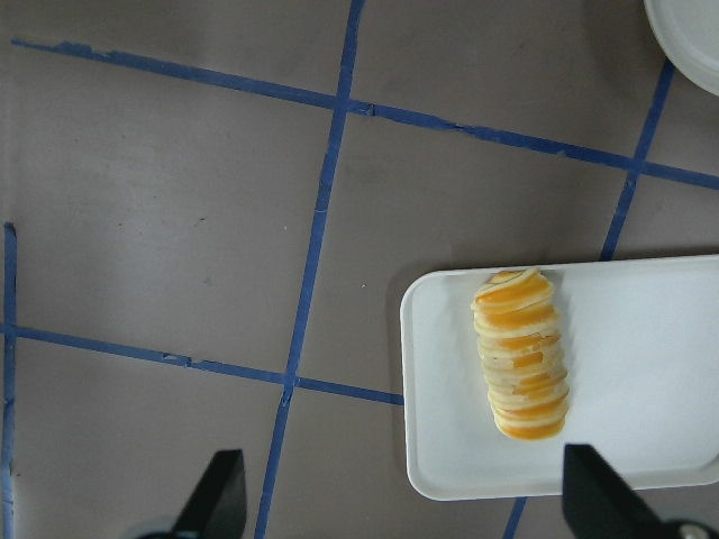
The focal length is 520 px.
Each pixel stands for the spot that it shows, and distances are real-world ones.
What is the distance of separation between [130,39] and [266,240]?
0.178 meters

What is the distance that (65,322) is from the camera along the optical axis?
1.450 feet

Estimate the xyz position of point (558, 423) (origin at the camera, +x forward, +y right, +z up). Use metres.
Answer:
(0.427, 0.161, -0.126)

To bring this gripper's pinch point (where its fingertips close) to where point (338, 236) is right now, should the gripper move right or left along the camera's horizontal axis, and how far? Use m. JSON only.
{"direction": "left", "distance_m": 0.031}

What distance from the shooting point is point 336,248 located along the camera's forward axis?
0.425m

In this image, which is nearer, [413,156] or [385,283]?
[413,156]

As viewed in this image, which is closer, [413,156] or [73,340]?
[413,156]

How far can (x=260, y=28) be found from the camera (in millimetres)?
382

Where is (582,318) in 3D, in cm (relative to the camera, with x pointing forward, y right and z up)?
(43.9, 18.5, -4.1)

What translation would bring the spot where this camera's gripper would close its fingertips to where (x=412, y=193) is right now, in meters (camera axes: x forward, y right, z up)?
(0.253, 0.029, 0.118)

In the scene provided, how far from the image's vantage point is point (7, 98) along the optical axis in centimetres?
39.4

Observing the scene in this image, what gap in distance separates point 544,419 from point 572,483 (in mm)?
304

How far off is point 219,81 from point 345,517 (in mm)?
399

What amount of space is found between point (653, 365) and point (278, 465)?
34.4 centimetres

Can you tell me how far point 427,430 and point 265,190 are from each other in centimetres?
25.2

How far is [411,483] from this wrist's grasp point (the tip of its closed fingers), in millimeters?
345

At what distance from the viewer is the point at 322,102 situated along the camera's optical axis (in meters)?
0.395

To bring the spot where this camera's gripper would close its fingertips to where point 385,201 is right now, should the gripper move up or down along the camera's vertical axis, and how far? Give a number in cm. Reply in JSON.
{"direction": "up", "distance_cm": 11.2}

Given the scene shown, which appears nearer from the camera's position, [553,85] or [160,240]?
[553,85]

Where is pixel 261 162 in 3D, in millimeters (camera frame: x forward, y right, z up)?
(407, -78, 84)

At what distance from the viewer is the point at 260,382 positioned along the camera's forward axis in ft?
1.498

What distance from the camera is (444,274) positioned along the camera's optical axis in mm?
421

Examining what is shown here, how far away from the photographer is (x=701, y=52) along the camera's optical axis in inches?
14.89

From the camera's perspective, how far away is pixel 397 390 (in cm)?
45.9

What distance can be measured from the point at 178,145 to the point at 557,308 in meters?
0.333
